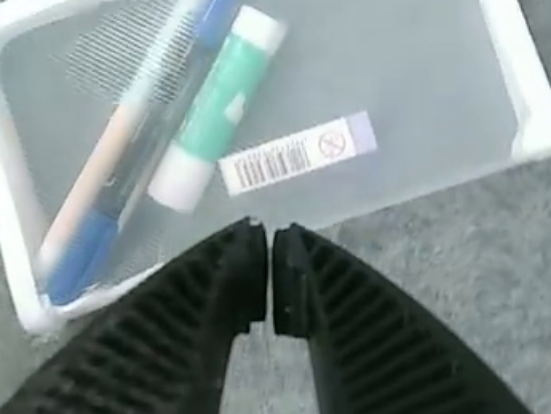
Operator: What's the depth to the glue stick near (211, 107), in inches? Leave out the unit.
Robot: 10.9
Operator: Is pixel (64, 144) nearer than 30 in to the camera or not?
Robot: yes
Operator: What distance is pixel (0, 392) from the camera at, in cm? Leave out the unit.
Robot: 30.5
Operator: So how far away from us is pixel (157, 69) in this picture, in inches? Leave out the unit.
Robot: 11.2
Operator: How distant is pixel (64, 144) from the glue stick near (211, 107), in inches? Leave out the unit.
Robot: 2.4
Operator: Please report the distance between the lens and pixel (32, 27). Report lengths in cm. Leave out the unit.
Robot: 28.8
